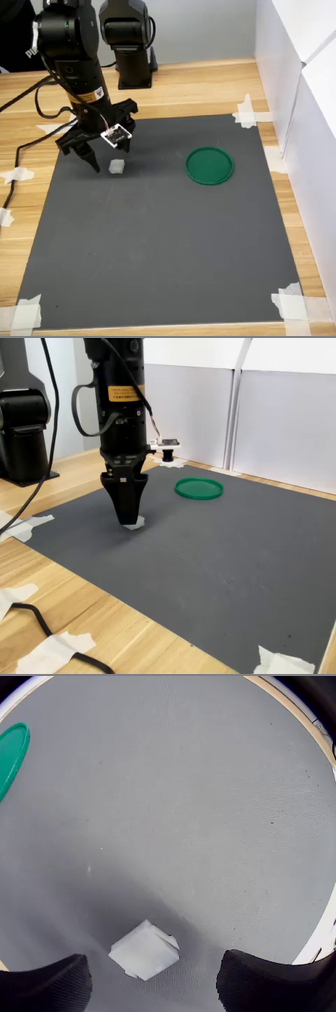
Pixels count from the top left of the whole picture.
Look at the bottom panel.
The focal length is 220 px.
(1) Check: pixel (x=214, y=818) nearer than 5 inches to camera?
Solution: Yes.
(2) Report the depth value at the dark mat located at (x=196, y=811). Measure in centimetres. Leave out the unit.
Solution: 9.8
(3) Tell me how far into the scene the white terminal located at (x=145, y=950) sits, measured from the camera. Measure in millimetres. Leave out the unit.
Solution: 83
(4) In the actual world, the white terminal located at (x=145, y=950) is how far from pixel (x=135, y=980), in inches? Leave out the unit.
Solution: 1.1
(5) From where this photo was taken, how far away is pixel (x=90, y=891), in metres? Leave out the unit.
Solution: 0.092
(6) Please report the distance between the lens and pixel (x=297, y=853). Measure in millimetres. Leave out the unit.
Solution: 101
